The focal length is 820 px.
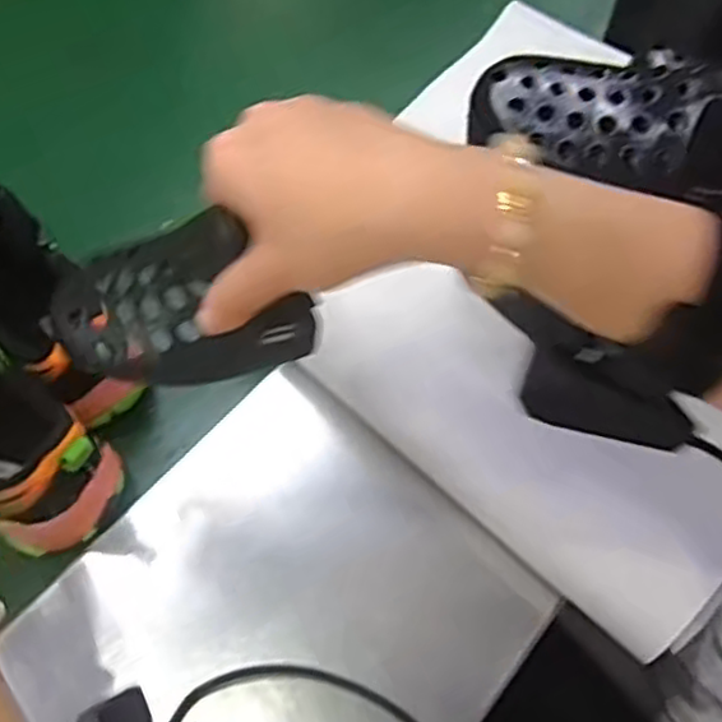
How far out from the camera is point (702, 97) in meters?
0.378

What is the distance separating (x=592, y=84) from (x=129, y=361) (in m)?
0.270

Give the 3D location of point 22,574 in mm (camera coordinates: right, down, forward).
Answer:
(-209, 128, 521)

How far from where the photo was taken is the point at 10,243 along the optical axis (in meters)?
0.519

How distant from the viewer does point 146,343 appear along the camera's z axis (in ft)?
1.237

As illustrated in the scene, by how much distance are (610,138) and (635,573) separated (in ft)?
0.789

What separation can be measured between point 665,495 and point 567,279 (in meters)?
0.250

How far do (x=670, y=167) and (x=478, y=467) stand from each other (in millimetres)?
202

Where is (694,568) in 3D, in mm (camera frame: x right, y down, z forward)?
(184, 110, 472)

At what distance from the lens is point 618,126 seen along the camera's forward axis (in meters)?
0.403

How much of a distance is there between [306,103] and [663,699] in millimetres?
566

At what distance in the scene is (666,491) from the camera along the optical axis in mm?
479

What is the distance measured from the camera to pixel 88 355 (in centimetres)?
39.6

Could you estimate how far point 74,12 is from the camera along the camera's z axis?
103.7 centimetres

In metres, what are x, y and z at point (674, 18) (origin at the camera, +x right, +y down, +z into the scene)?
(0.230, -0.254, 0.586)

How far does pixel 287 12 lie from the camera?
3.519ft

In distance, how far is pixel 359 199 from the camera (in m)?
0.281
